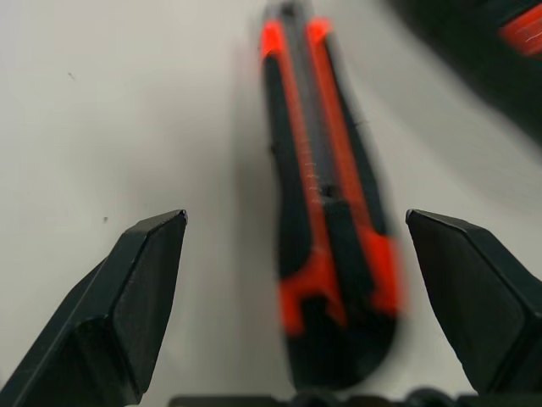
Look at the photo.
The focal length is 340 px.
(1) Answer this for the image: the spot at x=485, y=36 closer to the camera than the spot at x=472, y=244? Yes or no?
Solution: No.
(2) Depth of the spot at x=446, y=311 from the viewer, in cm? Roughly is fine. Digits only.
Solution: 8
(3) What is the distance between the camera and the spot at x=296, y=354, in cm? Roughly is fine. Digits only.
Solution: 9
(4) Find the depth of the spot at x=179, y=173. [cm] Roughly is fine. Digits only.
Solution: 12
(5) Report the depth value at the spot at x=361, y=326. [cm] Roughly is fine. Digits only.
Solution: 9
(6) The spot at x=232, y=44 is how far from the camera, in cm? Roughly is fine. Digits only.
Solution: 14
